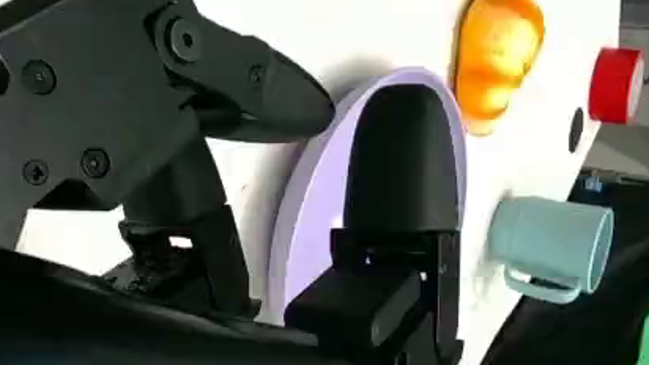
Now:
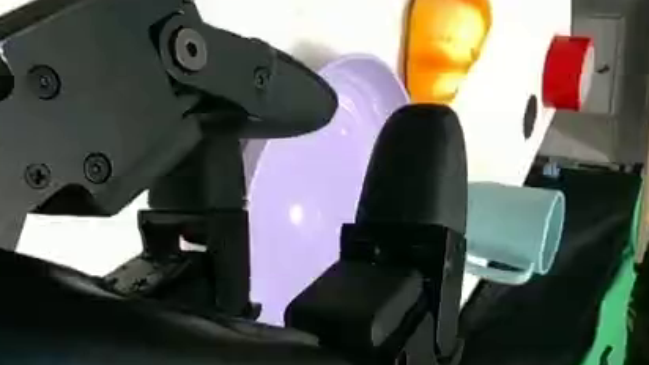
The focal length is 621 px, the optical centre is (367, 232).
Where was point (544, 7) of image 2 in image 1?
[596, 19]
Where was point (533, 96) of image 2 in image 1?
[579, 109]
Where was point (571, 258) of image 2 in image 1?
[614, 276]
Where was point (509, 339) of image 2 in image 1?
[548, 355]
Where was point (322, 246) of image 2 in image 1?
hidden
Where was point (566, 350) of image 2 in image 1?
out of view
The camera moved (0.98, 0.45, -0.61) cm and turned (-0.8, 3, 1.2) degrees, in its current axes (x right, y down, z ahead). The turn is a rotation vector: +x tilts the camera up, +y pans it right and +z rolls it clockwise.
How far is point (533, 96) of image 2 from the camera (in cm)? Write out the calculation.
Same point in image 1: (579, 109)
Lens distortion: small
With the camera's turn undone = (579, 109) rotated by (0.8, -3, -1.2) degrees = (541, 98)
Disparity in x = 541 - 533 = 8 px, too small to triangulate
Depth ≈ 77.7 cm
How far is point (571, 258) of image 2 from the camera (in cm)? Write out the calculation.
Same point in image 1: (614, 276)
Lens distortion: small
With the camera's turn undone = (614, 276) rotated by (0.8, -3, -1.2) degrees = (578, 262)
Disparity in x = 578 - 571 = 7 px, too small to triangulate
Depth ≈ 111.1 cm
